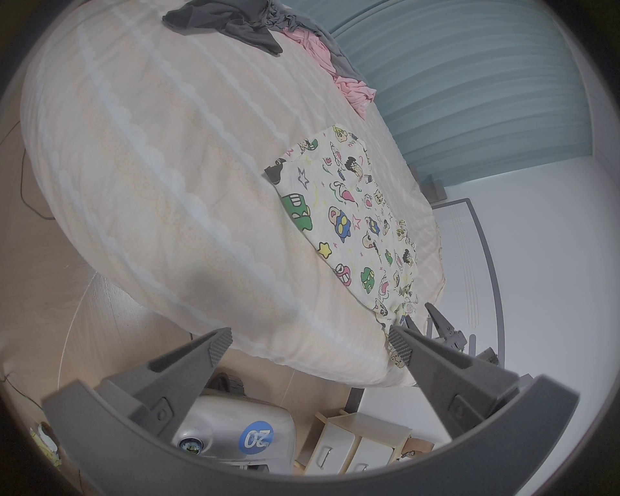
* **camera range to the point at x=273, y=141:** 7.5 inches
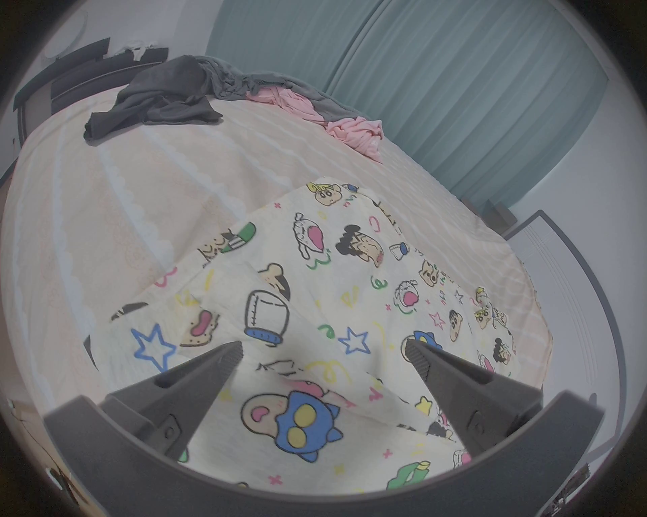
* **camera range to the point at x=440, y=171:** 43.8 inches
